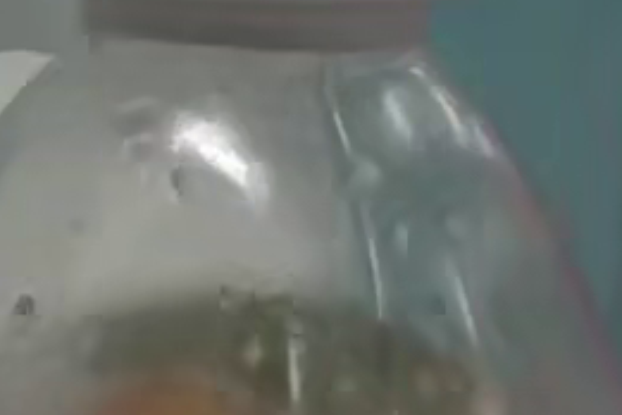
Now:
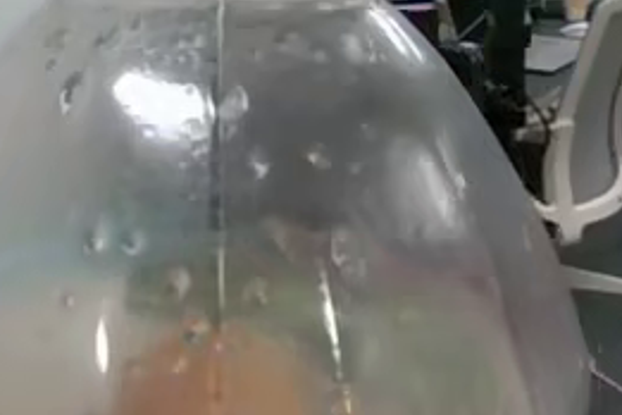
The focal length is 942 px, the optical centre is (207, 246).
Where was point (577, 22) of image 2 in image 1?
out of view
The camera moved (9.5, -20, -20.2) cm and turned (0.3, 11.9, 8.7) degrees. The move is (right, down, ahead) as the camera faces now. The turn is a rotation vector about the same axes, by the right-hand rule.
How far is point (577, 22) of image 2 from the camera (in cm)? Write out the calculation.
Match in image 1: out of view, so can't triangulate
Depth by eye ≈ 274.1 cm
